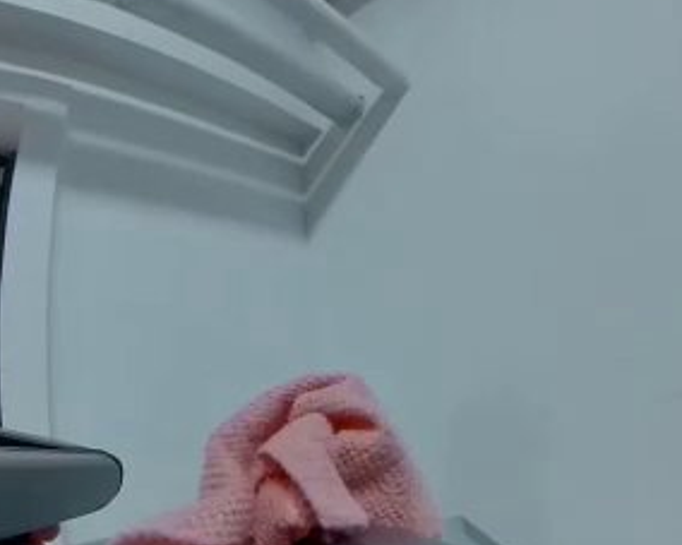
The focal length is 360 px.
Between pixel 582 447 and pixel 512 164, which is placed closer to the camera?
pixel 582 447

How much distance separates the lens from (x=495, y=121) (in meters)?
1.048

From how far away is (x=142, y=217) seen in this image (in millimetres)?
980

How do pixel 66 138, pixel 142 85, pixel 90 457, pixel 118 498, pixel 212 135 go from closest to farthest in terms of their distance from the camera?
pixel 90 457 < pixel 118 498 < pixel 66 138 < pixel 142 85 < pixel 212 135

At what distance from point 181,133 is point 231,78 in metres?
0.271

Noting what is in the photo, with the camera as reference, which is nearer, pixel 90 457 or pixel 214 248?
pixel 90 457

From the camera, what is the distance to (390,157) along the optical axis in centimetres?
128.1

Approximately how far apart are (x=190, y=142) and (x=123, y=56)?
14.05 inches

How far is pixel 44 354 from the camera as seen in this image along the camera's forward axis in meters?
0.651

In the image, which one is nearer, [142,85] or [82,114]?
[82,114]

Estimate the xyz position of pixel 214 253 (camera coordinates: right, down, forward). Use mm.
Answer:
(-411, -71, 1150)

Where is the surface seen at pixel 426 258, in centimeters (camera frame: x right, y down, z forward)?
(26.3, -4.7, 113.5)

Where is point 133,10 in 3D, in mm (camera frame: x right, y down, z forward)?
(-518, -730, 795)

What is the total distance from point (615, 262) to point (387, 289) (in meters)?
0.658

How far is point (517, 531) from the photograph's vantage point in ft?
2.599

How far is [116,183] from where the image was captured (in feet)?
3.074

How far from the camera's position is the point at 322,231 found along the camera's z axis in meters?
1.447

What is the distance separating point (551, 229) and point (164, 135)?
117.6 cm

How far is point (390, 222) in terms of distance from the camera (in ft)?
4.079

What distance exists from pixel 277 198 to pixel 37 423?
1.128 m

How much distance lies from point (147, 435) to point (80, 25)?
3.941 feet

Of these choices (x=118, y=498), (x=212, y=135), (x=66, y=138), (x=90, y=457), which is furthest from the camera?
(x=212, y=135)

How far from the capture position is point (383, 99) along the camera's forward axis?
1.339m
